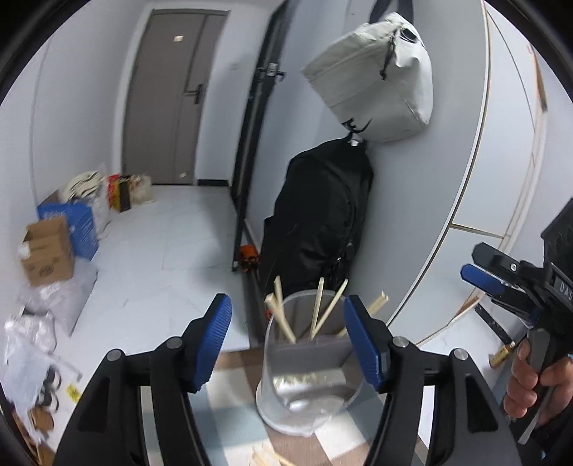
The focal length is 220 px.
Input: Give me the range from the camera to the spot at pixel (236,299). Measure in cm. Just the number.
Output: 97.5
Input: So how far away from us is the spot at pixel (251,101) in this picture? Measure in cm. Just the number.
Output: 166.4
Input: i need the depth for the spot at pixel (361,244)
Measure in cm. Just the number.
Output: 49.9
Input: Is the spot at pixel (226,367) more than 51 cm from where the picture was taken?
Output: No
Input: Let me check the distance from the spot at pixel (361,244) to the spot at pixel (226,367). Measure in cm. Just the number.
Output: 38.7
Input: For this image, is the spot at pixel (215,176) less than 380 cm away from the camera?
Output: Yes
